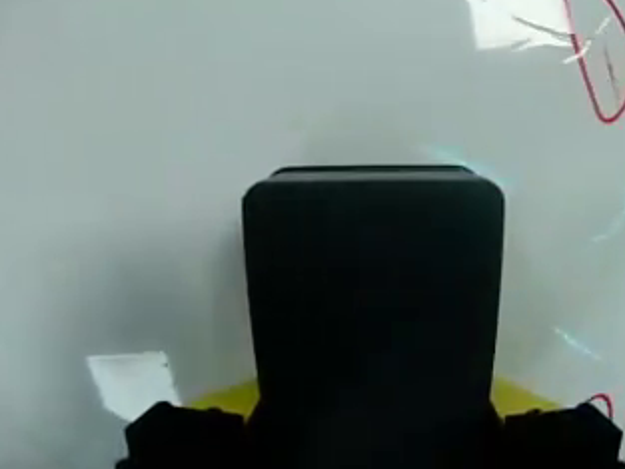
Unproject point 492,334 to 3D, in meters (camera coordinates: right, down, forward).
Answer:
(0.035, 0.020, 0.075)

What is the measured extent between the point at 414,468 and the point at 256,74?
0.337 feet

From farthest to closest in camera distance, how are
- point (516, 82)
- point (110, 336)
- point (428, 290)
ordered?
point (110, 336) > point (516, 82) > point (428, 290)

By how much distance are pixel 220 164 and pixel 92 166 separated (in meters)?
0.041

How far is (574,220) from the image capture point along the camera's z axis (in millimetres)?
102

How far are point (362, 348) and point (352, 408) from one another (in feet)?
0.046

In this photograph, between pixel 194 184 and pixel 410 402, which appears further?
pixel 194 184

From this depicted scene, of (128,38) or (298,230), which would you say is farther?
(128,38)

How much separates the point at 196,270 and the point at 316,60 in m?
0.064

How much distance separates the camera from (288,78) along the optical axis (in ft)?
0.338

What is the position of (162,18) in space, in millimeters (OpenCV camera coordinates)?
(-44, -60, 103)

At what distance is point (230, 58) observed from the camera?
0.339 feet

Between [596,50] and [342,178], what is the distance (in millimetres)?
90

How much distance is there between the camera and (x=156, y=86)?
0.106 meters

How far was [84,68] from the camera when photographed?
10.7cm

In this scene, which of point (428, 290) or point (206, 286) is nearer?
point (428, 290)

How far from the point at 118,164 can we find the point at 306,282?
0.229 ft

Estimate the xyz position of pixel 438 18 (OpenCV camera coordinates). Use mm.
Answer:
(32, -57, 97)

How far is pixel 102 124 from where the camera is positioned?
0.109 metres

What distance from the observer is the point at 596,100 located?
9.6cm

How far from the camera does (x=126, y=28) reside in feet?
0.341

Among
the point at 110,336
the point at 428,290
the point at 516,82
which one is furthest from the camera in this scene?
the point at 110,336

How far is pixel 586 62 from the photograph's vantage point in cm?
9.5
